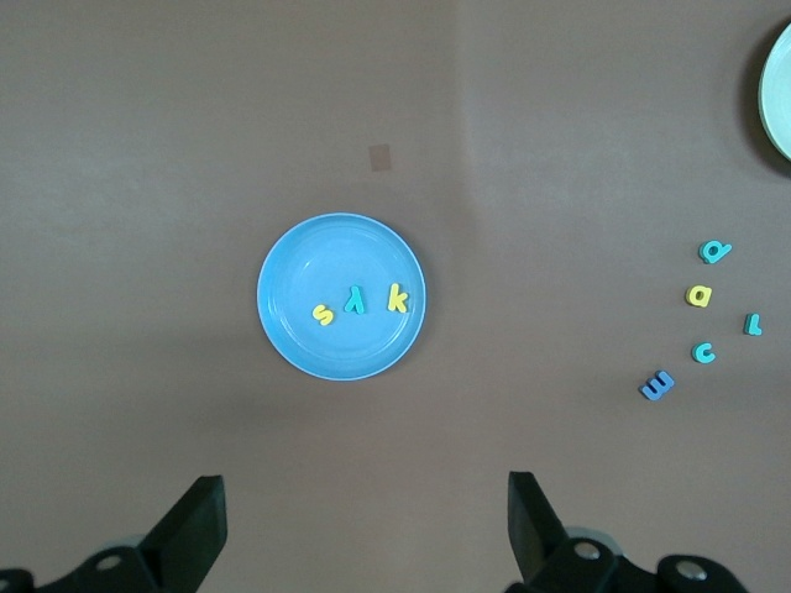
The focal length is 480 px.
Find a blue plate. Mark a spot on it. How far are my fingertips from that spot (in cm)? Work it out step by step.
Where the fingertips would meet: pixel (369, 482), depth ≈ 16.4 cm
Blue plate: pixel (330, 253), depth ≈ 57.2 cm
Forward = object depth - fingertip depth = 57.2 - 16.4 = 40.8 cm
Right of the fingertips ≈ -7.2 cm
Down from the fingertips ≈ -11.9 cm
Straight-line distance = √(forward² + right² + down²) = √(40.8² + (-7.2)² + (-11.9)²) = 43.1 cm
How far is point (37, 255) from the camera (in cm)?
58.0
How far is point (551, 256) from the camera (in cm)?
57.6
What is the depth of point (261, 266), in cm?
58.1
